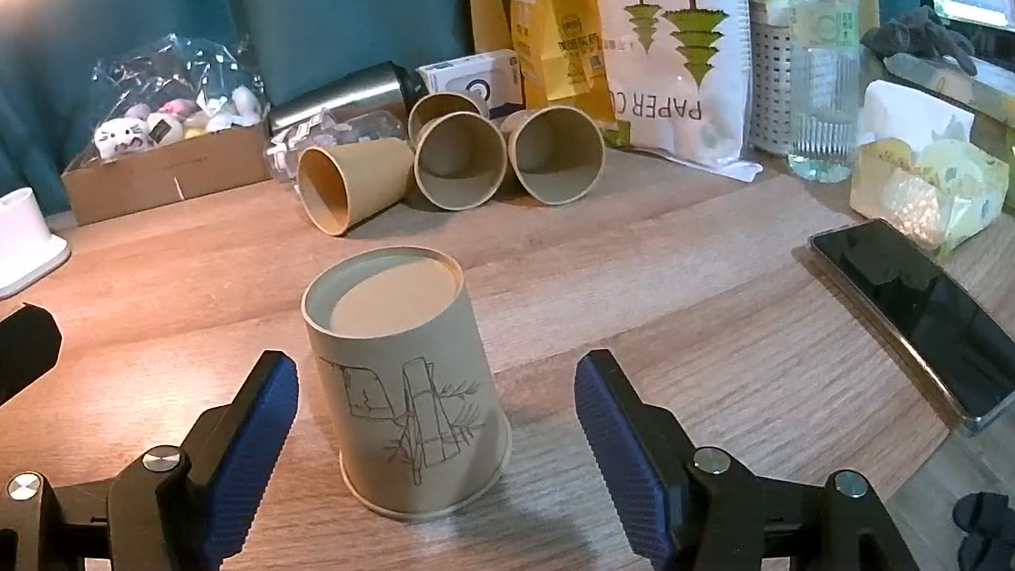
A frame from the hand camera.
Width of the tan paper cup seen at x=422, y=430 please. 55 millimetres.
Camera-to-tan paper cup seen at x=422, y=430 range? 154 millimetres.
